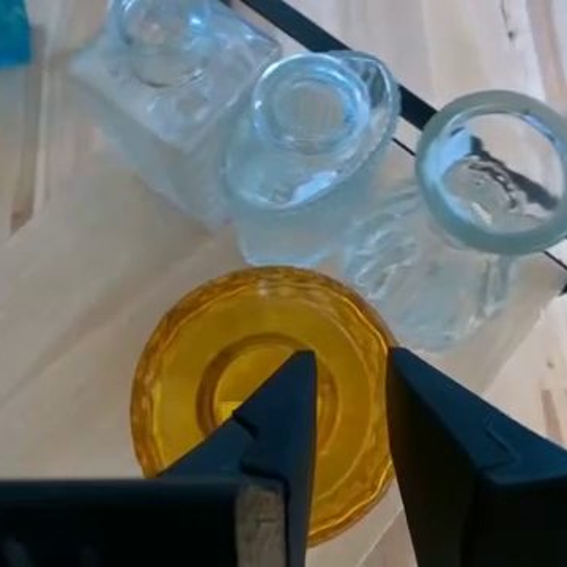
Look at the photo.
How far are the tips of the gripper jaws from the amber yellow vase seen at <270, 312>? about 0.029 m
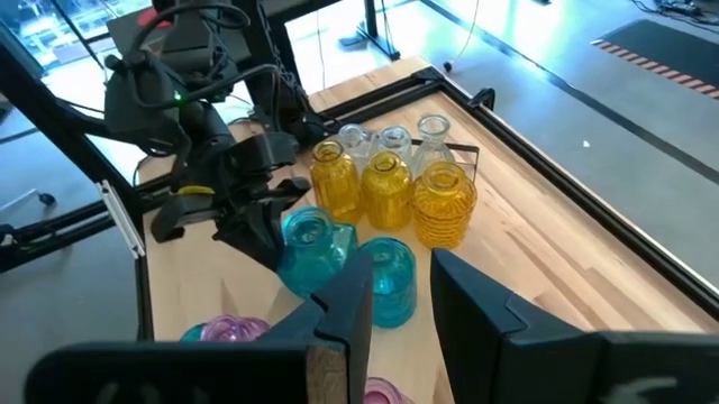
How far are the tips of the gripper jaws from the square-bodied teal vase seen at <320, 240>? about 0.255 m
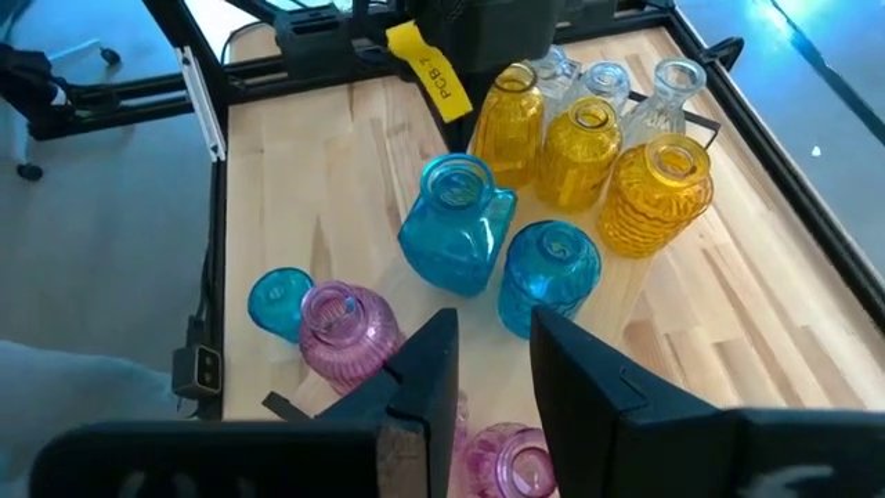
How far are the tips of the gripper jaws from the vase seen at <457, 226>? about 0.177 m
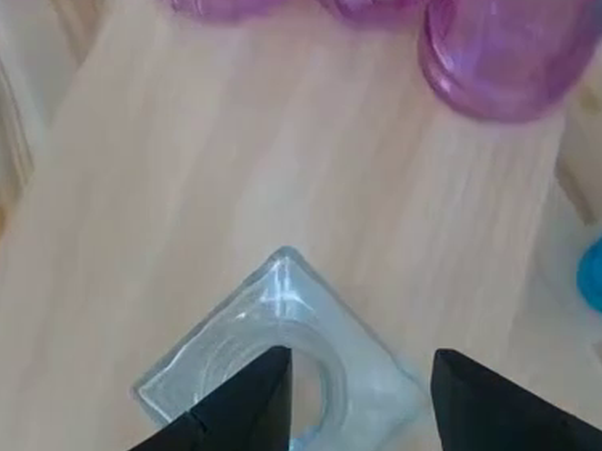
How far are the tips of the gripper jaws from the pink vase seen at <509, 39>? about 0.126 m
